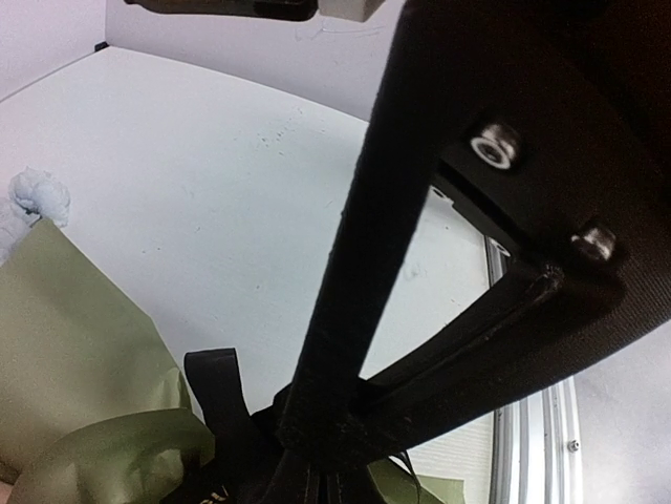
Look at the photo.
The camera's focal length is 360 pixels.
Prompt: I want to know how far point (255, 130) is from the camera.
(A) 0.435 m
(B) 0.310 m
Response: (A)

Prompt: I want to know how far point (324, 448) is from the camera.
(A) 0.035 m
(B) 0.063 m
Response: (B)

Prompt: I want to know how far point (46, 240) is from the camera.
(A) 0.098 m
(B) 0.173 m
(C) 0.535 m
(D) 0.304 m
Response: (B)

